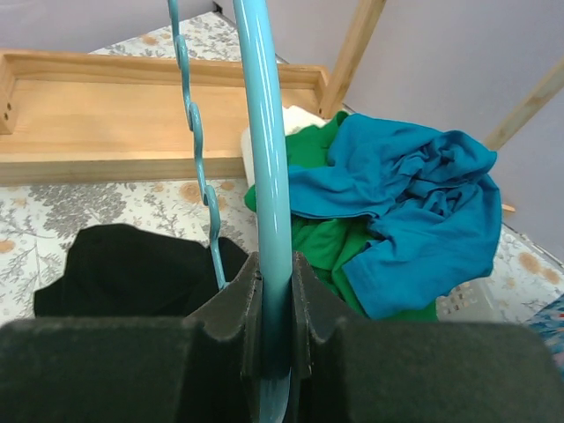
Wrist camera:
For the fingers to line up with the blue bar at pixel 251,12, the hand should shift 9 millimetres left.
The along-axis distance from the fingertips to the blue bar at pixel 251,12 works out to 44 millimetres.
